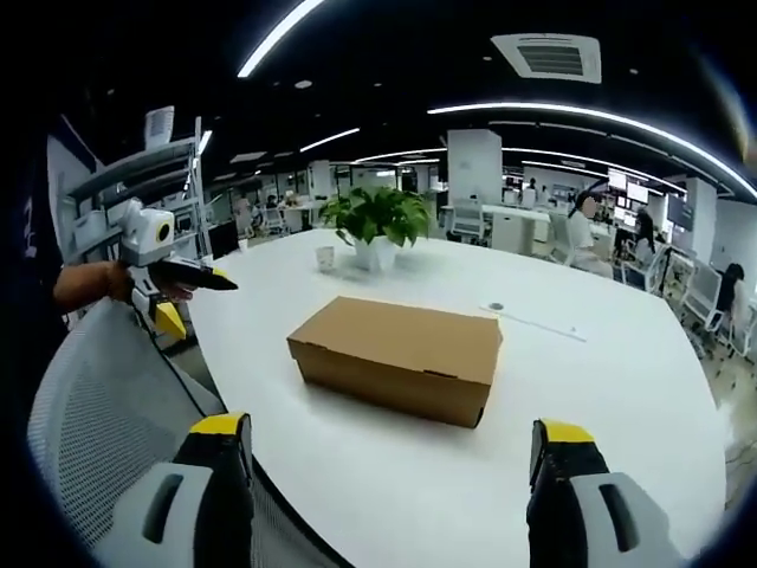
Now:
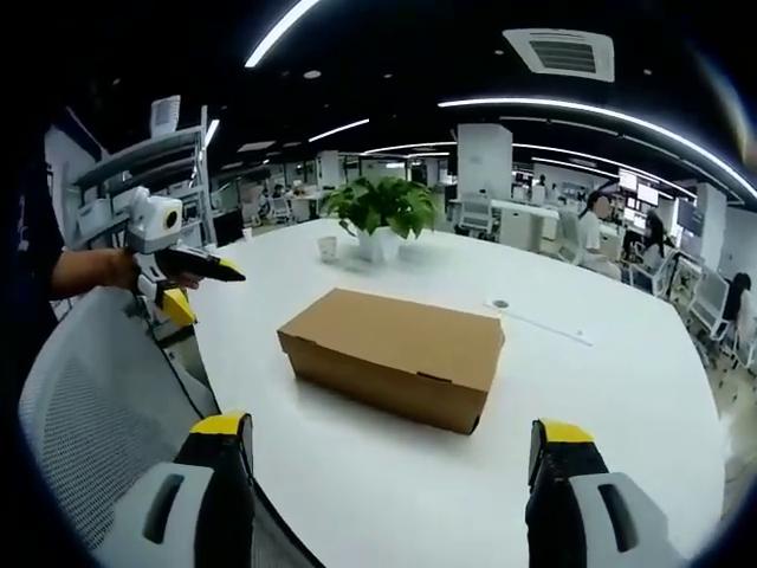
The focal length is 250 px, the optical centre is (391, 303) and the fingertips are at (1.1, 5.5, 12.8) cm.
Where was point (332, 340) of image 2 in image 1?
[341, 344]
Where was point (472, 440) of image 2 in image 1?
[476, 434]
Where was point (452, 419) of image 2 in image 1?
[457, 414]
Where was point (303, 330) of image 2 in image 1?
[312, 337]
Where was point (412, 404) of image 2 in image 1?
[418, 401]
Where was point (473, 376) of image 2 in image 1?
[476, 372]
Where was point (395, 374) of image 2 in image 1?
[402, 373]
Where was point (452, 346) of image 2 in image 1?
[454, 345]
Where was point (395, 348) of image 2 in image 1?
[401, 350]
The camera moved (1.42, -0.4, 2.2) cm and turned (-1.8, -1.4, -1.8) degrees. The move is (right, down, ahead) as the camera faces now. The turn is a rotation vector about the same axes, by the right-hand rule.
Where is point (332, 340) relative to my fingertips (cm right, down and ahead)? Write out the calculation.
Match in image 1: (341, 344)
Lens distortion: small
Without the rotation = (341, 344) rotated by (1.8, 1.4, 1.8) degrees = (346, 334)
Shift in x = 346 - 332 = 14 px
Pixels from centre = 346 - 391 = -45 px
Depth = (focal length · move right - pixels from centre · move ahead) / shift = (250 · 1.42 - (-45) · 2.2) / 14 = (355 - (-99)) / 14 = 454 / 14 = 32.4 cm
Right of the camera = (x - centre x) · depth / focal length = (332 - 391) · 32.4 / 250 = -7.6 cm
Down from the camera = (y - centre y) · depth / focal length = (340 - 303) · 32.4 / 250 = 4.8 cm
Offset = (right, down, depth) - fingertips = (-7.6, 4.8, 32.4) - (1.1, 5.5, 12.8) = (-8.7, -0.7, 19.6) cm
Would closing now pinch that exact spot? no
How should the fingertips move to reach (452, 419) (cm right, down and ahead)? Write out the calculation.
Match in image 1: (457, 414)
Lens distortion: too large to triangulate
Depth by eye ≈ 27.4 cm
Right of the camera ≈ 7.4 cm
Down from the camera ≈ 14.1 cm
Offset = (right, down, depth) - fingertips = (7.4, 14.1, 27.4) - (1.1, 5.5, 12.8) = (6.3, 8.6, 14.6) cm
Would closing now pinch that exact spot? no
